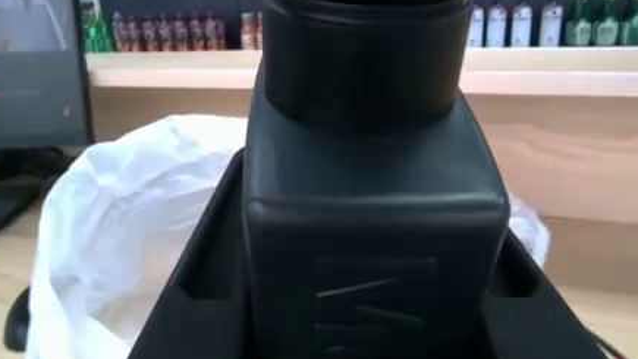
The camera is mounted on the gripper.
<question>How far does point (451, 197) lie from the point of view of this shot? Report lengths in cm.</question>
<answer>About 6.3 cm.</answer>
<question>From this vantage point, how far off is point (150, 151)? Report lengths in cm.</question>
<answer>About 36.0 cm.</answer>
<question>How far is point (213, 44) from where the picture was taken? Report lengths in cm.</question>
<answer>About 196.8 cm.</answer>
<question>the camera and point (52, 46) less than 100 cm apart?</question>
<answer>Yes.</answer>
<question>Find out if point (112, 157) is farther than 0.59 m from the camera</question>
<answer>No.</answer>
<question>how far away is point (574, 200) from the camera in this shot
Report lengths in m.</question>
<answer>About 0.524 m.</answer>
